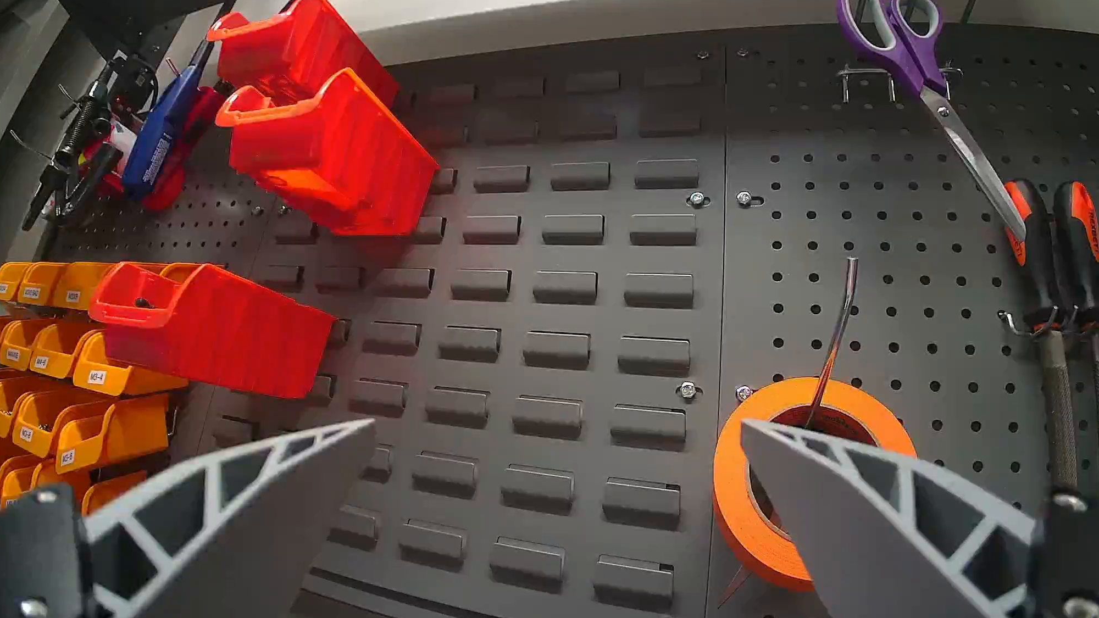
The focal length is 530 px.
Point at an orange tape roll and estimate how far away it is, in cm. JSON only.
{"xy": [849, 415], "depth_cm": 29.6}
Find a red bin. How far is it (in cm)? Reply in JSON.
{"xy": [209, 328], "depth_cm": 34.1}
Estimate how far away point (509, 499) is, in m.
0.373
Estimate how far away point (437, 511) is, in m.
0.384
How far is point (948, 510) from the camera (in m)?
0.064
